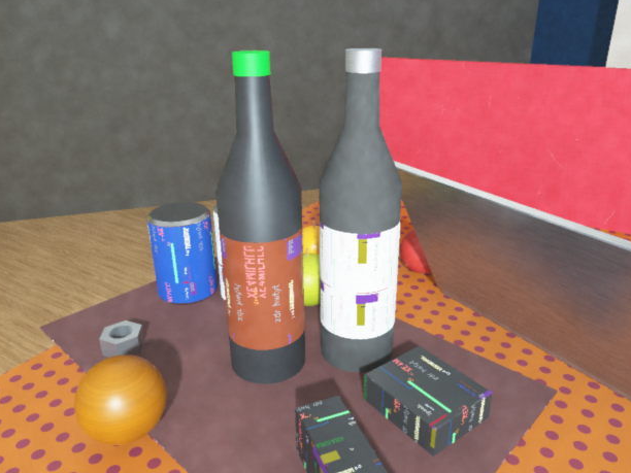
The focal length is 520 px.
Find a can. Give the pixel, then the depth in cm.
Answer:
(183, 252), 61.2 cm

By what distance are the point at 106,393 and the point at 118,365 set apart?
0.024 m

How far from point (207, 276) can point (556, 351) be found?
1.309ft

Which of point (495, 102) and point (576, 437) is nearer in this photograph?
point (576, 437)

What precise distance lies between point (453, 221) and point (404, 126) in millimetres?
491

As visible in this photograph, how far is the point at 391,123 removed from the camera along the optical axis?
98.5 centimetres

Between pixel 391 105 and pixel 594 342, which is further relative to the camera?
pixel 391 105

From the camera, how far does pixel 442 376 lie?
18.45 inches

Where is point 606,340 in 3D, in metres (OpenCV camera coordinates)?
(0.250, 0.089, 0.448)

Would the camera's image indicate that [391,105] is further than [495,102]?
Yes

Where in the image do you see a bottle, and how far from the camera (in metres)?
(359, 228), 0.459 metres

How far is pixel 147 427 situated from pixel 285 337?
0.140 meters

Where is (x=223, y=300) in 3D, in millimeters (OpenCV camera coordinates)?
(-115, 79, 652)

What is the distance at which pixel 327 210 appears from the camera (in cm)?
46.9

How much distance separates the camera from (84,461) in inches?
16.84

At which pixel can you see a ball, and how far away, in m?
(120, 400), 0.405 m

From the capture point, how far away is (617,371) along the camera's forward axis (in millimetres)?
468

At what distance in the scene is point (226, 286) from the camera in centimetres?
48.5

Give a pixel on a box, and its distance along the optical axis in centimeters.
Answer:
[427,399], 44.2 centimeters

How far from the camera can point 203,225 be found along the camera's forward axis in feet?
2.024

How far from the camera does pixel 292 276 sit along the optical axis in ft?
1.556
